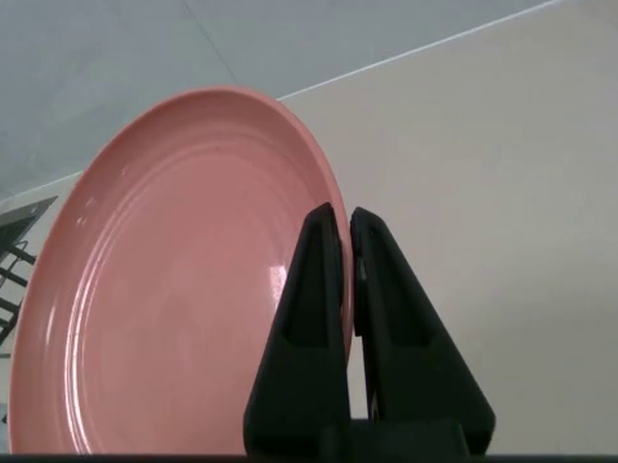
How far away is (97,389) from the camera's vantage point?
168 millimetres

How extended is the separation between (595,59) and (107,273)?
0.500 metres

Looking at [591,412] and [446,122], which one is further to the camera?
[446,122]

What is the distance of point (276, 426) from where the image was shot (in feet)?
0.214

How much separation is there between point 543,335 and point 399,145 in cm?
28.2

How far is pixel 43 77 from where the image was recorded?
0.901 metres

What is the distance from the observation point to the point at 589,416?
24.1 centimetres

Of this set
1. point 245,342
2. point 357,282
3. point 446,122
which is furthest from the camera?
point 446,122

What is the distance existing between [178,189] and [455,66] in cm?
49.6

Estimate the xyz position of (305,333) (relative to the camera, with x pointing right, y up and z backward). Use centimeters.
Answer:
(-0.1, -2.0, -8.2)

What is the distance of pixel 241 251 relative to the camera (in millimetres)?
151

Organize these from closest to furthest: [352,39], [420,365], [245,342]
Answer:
[420,365], [245,342], [352,39]

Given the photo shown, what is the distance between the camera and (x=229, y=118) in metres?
0.159

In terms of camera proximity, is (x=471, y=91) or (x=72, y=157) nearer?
(x=471, y=91)

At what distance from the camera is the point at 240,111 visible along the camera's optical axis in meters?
0.153

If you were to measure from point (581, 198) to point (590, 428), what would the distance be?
0.180 meters

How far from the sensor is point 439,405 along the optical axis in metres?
0.068

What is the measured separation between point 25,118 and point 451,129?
1.023 m

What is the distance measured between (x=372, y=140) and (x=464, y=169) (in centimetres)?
14.6

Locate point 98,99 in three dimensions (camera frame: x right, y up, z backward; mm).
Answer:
(-455, 285, -915)

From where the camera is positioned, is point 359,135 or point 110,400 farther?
point 359,135

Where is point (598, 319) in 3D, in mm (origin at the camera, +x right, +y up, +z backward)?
(188, -58, -271)

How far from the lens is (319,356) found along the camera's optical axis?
76 mm
